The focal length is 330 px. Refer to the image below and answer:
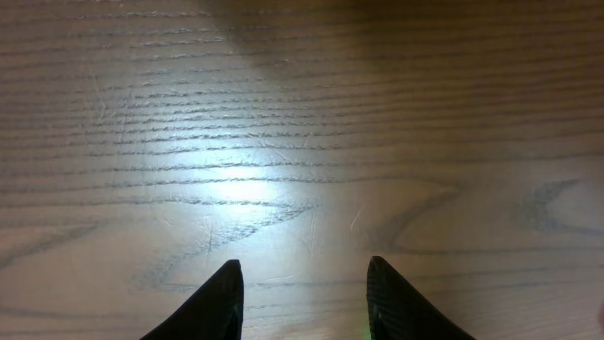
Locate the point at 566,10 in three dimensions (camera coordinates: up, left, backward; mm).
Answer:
(71, -118, -142)

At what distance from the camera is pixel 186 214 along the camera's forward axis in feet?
0.56

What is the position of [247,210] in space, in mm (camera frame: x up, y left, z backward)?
(-22, 29, -175)

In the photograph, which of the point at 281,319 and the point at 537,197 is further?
the point at 281,319

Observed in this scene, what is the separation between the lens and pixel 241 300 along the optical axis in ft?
0.31

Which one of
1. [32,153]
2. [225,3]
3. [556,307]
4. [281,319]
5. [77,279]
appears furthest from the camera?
[556,307]

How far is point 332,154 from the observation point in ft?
0.54

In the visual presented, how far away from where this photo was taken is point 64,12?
12.0cm

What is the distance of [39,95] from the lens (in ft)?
0.44

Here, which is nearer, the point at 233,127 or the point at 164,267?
the point at 233,127

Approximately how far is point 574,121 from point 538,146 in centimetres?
2.1

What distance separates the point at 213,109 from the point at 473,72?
0.12 m

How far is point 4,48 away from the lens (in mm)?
123

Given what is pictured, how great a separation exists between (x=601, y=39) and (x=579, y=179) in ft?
0.27

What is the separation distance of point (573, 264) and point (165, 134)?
286 mm

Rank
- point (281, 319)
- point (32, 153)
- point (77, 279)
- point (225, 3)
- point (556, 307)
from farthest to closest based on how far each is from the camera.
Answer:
1. point (556, 307)
2. point (281, 319)
3. point (77, 279)
4. point (32, 153)
5. point (225, 3)

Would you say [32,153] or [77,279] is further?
[77,279]

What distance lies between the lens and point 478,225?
0.20 metres

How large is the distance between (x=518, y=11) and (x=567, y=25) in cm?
2.7

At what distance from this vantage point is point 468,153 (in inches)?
6.82

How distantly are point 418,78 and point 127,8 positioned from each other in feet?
0.41

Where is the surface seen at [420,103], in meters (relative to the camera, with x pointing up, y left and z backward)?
(0.032, -0.057, -0.155)

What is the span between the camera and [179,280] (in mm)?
194
